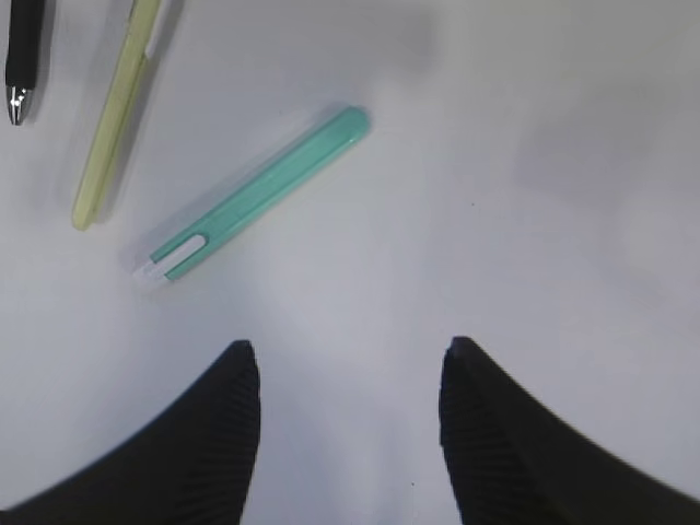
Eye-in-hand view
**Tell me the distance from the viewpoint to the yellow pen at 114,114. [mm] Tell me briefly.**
The camera is 229 millimetres from the yellow pen at 114,114.

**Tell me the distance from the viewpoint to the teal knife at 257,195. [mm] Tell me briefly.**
The camera is 246 millimetres from the teal knife at 257,195.

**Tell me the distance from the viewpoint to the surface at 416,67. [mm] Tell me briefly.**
The camera is 249 millimetres from the surface at 416,67.

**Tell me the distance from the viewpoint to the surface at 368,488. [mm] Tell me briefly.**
The camera is 292 millimetres from the surface at 368,488.

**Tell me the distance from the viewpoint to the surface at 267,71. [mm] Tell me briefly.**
The camera is 243 millimetres from the surface at 267,71.

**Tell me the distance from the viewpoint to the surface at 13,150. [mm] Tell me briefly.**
The camera is 239 millimetres from the surface at 13,150.

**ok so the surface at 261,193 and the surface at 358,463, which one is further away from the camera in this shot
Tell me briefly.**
The surface at 358,463 lies farther out.

